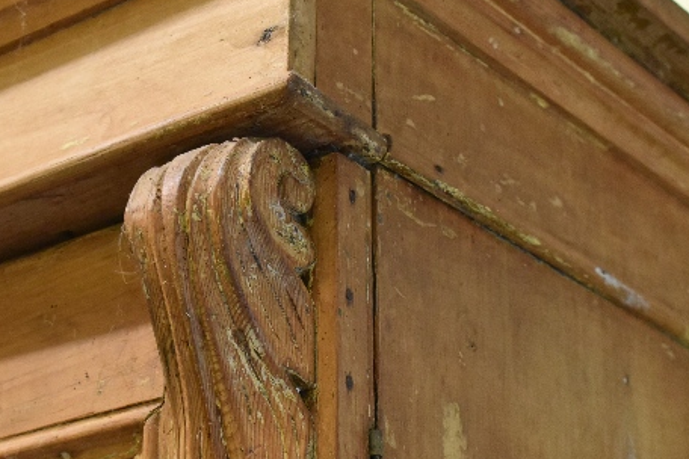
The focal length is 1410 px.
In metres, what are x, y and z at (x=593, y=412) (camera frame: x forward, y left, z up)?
(0.75, -0.13, -0.10)

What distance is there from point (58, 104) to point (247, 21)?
0.12m

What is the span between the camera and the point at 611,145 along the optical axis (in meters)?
0.83

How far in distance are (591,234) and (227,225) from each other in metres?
0.28

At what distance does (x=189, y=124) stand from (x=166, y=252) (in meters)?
0.07

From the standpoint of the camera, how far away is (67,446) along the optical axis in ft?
2.20

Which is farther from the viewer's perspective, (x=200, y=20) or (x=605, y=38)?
(x=605, y=38)

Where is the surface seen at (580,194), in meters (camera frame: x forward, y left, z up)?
(0.80, -0.13, 0.02)

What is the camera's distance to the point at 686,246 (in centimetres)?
89

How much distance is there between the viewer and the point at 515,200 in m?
0.74

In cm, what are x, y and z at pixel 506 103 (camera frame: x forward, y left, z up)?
(76, -9, 7)

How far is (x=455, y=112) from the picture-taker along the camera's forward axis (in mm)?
716

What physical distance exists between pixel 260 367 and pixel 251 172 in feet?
0.27

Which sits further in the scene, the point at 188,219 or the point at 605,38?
the point at 605,38

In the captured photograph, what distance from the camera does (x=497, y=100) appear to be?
2.47ft

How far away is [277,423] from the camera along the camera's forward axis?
58 cm

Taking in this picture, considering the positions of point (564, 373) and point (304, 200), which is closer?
point (304, 200)

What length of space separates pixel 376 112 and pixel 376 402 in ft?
0.46

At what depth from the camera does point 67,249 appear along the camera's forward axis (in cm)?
73

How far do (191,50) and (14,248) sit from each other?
17 centimetres

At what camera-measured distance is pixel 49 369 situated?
70 centimetres
